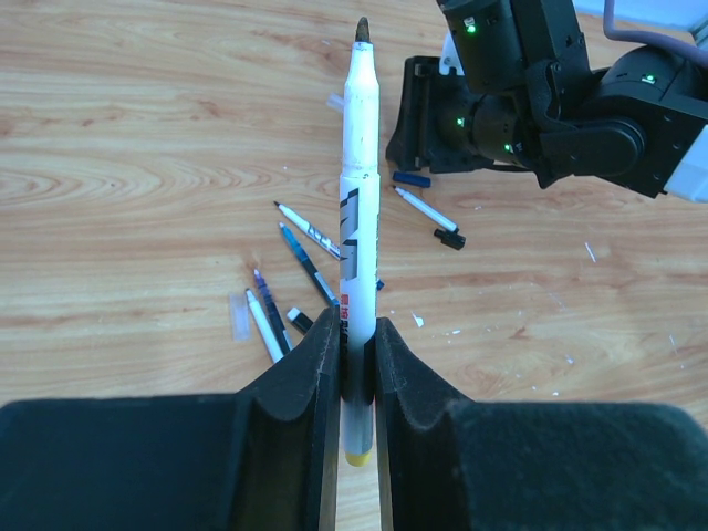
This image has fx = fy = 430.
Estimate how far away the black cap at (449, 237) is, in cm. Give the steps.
Physical size ≈ 3.4 cm
Edge pixels: (435, 230), (464, 244)
Apparent size = √((464 - 435)² + (244 - 230)²) = 32 px
Distance from the camera = focal length · physical size / apparent size = 430 · 3.4 / 32 = 45.7 cm
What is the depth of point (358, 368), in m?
0.122
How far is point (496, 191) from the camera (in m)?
0.514
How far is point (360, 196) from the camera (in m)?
0.104
